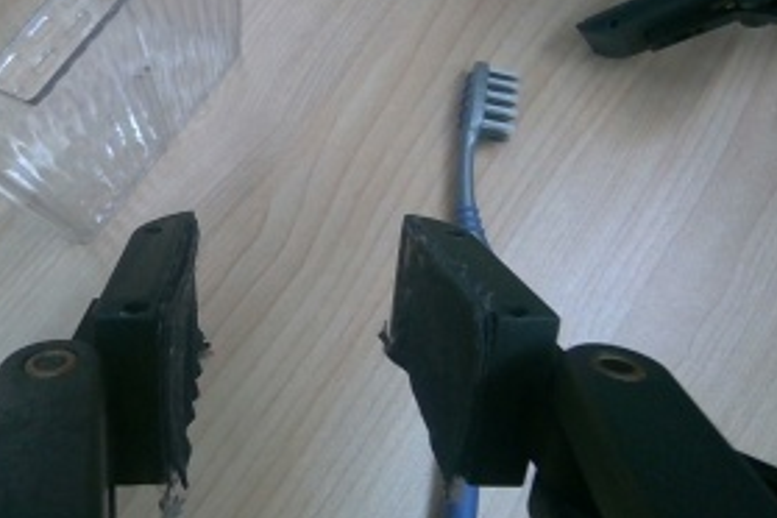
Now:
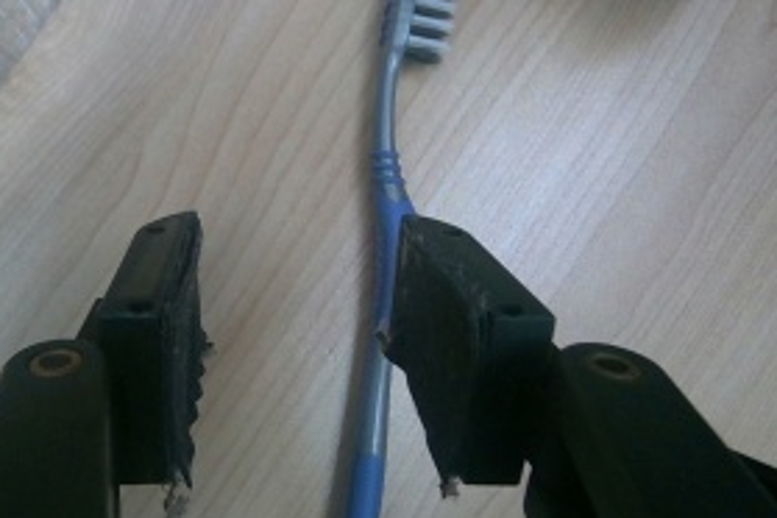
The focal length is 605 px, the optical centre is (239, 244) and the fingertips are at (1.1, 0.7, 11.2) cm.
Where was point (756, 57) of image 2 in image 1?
[772, 138]
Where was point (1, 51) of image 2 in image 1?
[160, 130]
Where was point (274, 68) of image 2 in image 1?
[374, 145]
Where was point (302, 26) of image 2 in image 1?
[395, 114]
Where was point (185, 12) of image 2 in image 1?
[303, 103]
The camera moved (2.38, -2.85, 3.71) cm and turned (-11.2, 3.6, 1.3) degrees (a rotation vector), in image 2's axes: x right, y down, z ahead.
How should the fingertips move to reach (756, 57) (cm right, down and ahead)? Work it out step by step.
In image 1: (772, 138)
Lens distortion: small
With the camera's turn undone = (772, 138) rotated by (11.2, -3.6, -1.3) degrees = (731, 7)
Shift in y = 7 − 57 = -50 px
Pixels from centre = 7 − 244 = -237 px
Depth = (focal length × move down − pixels from centre × move ahead) / shift = (605 × (-2.85) − (-237) × 3.71) / (-50) = (-1724.25 − (-879.27)) / (-50) = -844.98 / (-50) = 16.9 cm
Right of the camera ≈ 14.6 cm
Down from the camera ≈ -5.3 cm
Offset = (right, down, depth) − fingertips = (14.6, -5.3, 16.9) − (1.1, 0.7, 11.2) = (13.5, -6.0, 5.7) cm
Would closing now pinch that exact spot? no
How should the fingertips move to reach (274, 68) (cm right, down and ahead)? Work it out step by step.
In image 1: (374, 145)
Lens distortion: small
With the camera's turn undone = (374, 145) rotated by (11.2, -3.6, -1.3) degrees = (337, 17)
Shift in x = 337 − 274 = 63 px
Pixels from centre = 337 − 239 = 98 px
Depth = (focal length × move right − pixels from centre × move ahead) / shift = (605 × 2.38 − 98 × 3.71) / 63 = (1439.9 − 363.58) / 63 = 1076.32 / 63 = 17.1 cm
Right of the camera = (x − centre x) × depth / focal length = (274 − 239) × 17.1 / 605 = 1.0 cm
Down from the camera = (y − centre y) × depth / focal length = (68 − 244) × 17.1 / 605 = -5.0 cm
Offset = (right, down, depth) − fingertips = (1.0, -5.0, 17.1) − (1.1, 0.7, 11.2) = (-0.1, -5.7, 5.9) cm
Would closing now pinch that exact spot? no
